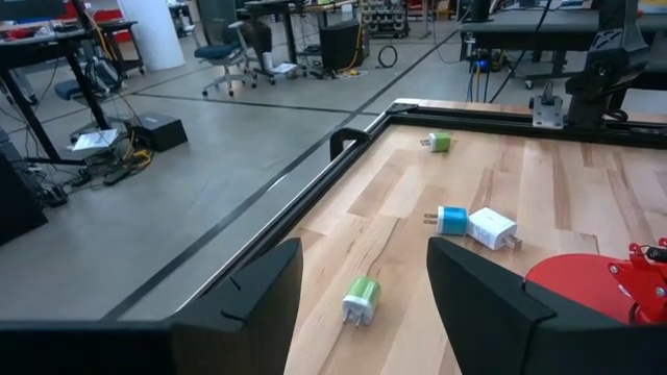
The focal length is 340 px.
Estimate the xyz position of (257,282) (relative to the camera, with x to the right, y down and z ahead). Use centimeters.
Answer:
(-1.7, 2.0, 7.2)

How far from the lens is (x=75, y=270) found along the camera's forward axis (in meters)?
1.704

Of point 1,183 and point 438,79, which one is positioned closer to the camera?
point 1,183

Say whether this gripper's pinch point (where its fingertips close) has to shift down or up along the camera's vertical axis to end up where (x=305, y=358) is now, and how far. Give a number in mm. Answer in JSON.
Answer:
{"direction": "down", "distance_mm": 134}

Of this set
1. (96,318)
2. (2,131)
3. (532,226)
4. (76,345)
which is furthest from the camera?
(2,131)

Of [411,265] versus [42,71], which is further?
[42,71]

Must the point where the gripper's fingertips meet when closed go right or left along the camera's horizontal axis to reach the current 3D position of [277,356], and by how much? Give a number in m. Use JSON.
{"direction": "left", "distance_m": 0.024}

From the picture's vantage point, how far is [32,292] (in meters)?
1.597

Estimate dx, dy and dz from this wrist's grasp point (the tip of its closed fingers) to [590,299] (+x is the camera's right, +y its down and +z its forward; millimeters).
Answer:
(214, 77, 185)

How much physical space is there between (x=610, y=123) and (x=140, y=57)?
596.7 centimetres

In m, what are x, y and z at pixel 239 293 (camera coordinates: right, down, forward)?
(-0.019, 0.021, 0.067)

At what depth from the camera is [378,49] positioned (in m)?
5.242

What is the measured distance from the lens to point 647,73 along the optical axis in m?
0.731

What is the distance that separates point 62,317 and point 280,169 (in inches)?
56.25

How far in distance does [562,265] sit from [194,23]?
6.603 meters

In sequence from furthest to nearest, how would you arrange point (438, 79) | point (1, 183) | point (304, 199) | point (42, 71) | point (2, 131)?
point (42, 71) > point (438, 79) > point (2, 131) > point (1, 183) > point (304, 199)

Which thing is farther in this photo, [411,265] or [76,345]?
[411,265]

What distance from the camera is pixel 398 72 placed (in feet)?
13.792

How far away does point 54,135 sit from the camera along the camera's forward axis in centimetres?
318.9

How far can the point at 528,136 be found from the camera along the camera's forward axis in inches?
25.15

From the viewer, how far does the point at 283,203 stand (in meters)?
2.032

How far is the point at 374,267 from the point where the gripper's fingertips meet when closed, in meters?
0.296

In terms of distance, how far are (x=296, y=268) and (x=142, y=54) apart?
610.3 centimetres

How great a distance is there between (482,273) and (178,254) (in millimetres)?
1874

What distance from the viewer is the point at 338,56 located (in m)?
4.339

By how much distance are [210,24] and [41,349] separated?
4309 mm

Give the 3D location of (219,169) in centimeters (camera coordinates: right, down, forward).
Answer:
(-86.7, -15.7, 249.6)
